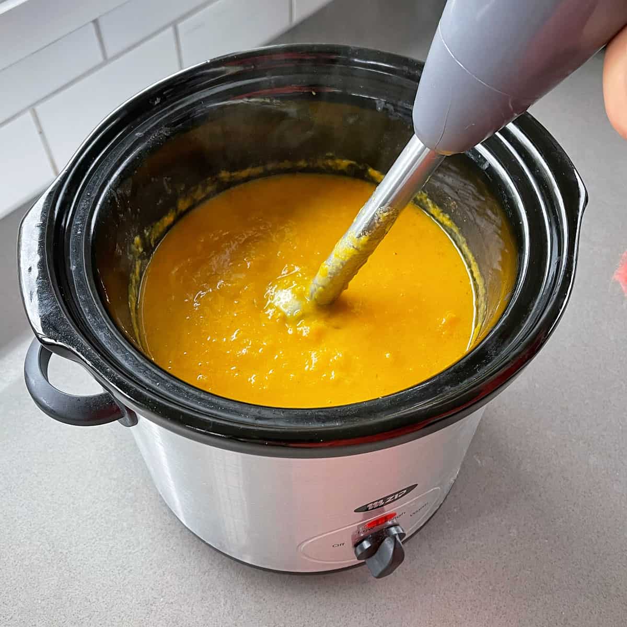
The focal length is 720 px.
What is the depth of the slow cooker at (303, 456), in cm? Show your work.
Edges: (528, 113), (238, 560)
Real size ≈ 26.2 cm
Size in the image = √((528 - 238)² + (560 - 113)²) = 533 px
Distance from the camera = focal length · real size / size in the image = 720 · 26.2 / 533 = 35.4 cm
